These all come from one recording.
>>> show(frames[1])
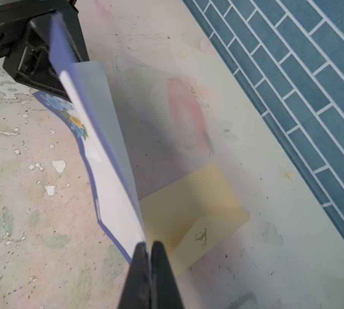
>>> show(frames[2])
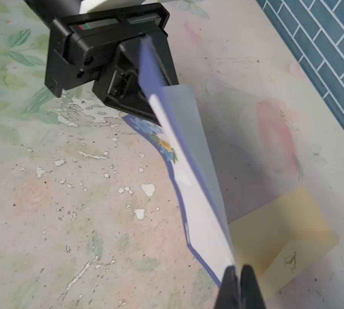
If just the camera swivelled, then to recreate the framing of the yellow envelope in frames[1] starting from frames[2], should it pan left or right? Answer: right
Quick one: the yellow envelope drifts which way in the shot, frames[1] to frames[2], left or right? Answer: right
